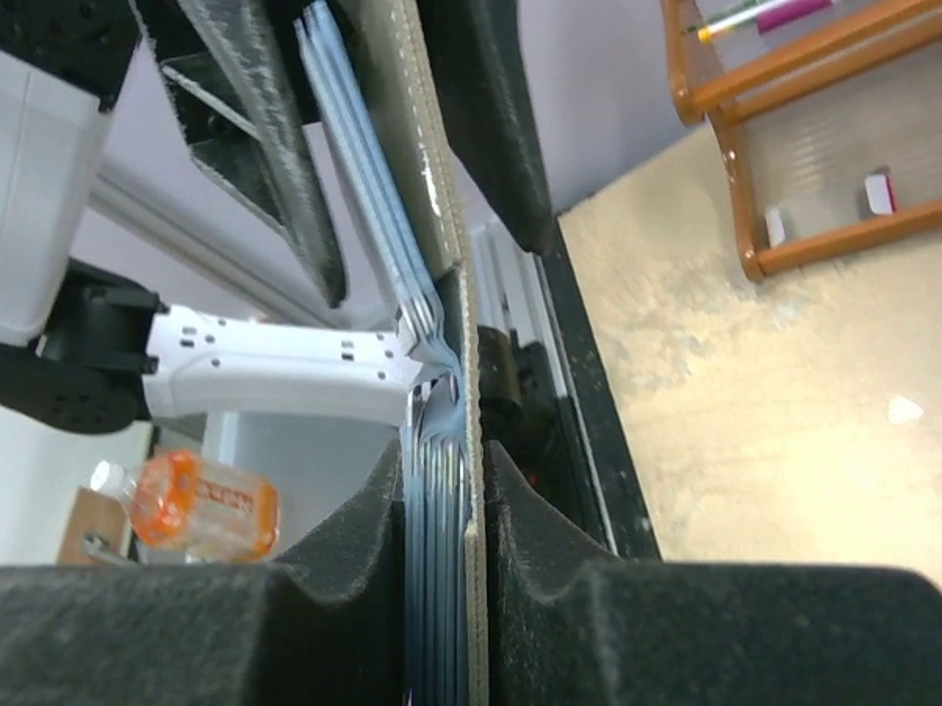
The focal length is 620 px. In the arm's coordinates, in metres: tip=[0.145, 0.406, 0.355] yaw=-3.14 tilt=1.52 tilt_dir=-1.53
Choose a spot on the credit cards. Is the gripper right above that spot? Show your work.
Credit cards: at (435, 626)
Spot straight below the gripper: (797, 664)
Error right in the image ≈ 0.021 m (measured parallel to the ground, though from here the point appears left of the landing spot)
Error up in the image ≈ -0.050 m (measured parallel to the ground, though from here the point appears above the landing spot)
Image right, in the arm's axes = (cos(yaw), sin(yaw)) = (cos(-3.14), sin(-3.14)) = (-1.000, -0.002)
Image up, in the arm's axes = (-sin(yaw), cos(yaw)) = (0.002, -1.000)
Move = error right × image right + error up × image up = 0.021 × (-1.000, -0.002) + (-0.050) × (0.002, -1.000) = (-0.021, 0.050) m
New position = tip + move = (0.145, 0.406) + (-0.021, 0.050) = (0.124, 0.456) m
Length of the move = √((-0.021)² + 0.050²) = 0.054 m
Lined up (within 0.02 m)? 0.054 ≥ 0.02, so no
